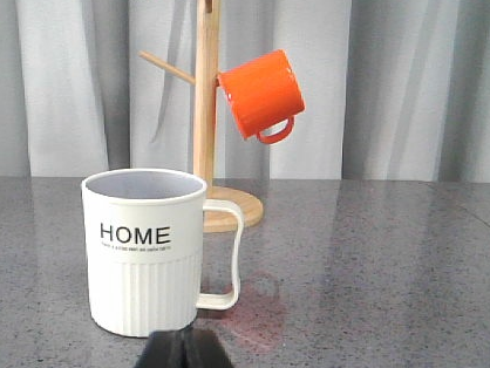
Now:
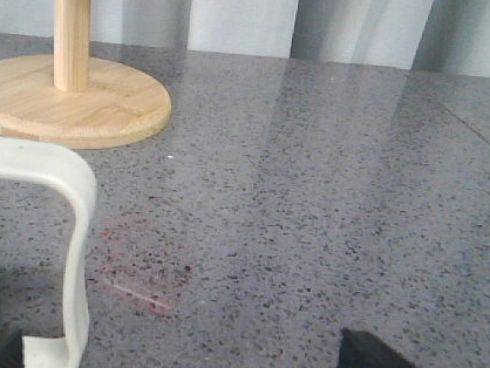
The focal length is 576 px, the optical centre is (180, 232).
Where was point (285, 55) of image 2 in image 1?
[338, 178]
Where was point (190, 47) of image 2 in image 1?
[272, 177]
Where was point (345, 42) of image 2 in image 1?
[380, 167]
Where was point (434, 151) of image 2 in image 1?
[439, 226]
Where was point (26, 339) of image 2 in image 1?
[210, 294]
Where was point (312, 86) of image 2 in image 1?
[357, 194]
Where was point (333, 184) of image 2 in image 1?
[368, 244]
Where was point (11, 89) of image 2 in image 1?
hidden
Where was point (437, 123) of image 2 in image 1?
[445, 211]
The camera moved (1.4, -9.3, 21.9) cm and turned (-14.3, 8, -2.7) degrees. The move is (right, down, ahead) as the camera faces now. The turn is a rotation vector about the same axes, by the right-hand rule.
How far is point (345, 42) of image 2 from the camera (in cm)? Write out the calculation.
Same point in image 1: (380, 167)
Lens distortion: small
Corrected for the turn = (380, 167) rotated by (14.3, -8, 2.7) degrees = (308, 28)
Parallax in x = 308 - 345 = -37 px
Pixels from centre = 308 - 180 = 128 px
Depth = (focal length · move right - pixels from centre · move ahead) / parallax = (576 · 1.4 - 128 · 21.9) / (-37) = (806.4 - 2803.2) / (-37) = -1996.8 / (-37) = 54.0 cm
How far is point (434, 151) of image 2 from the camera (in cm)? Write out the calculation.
Same point in image 1: (439, 226)
Lens distortion: small
Corrected for the turn = (439, 226) rotated by (14.3, -8, 2.7) degrees = (357, 93)
Parallax in x = 357 - 434 = -77 px
Pixels from centre = 357 - 180 = 177 px
Depth = (focal length · move right - pixels from centre · move ahead) / parallax = (576 · 1.4 - 177 · 21.9) / (-77) = (806.4 - 3876.3) / (-77) = -3069.9 / (-77) = 39.9 cm
